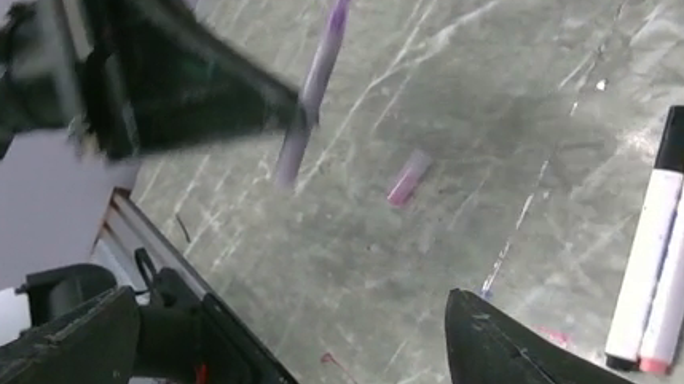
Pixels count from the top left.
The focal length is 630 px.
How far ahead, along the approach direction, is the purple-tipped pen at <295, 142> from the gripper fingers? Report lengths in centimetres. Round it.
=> 13 cm in the pointing direction.
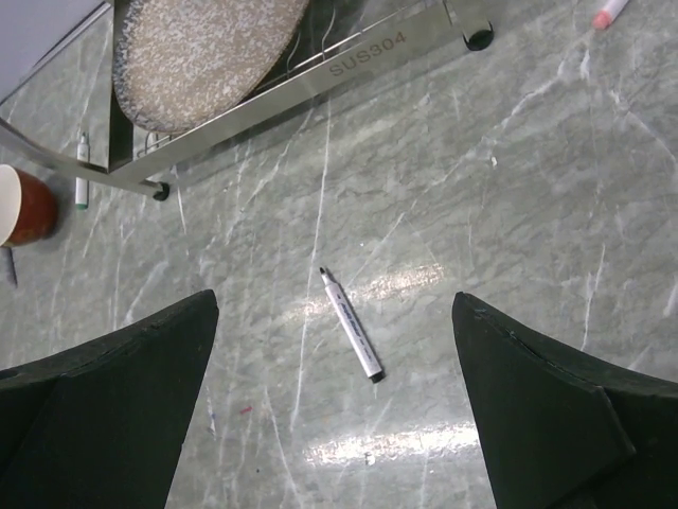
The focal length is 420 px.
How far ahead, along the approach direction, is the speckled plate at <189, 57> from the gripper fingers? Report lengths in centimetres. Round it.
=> 35 cm in the pointing direction.
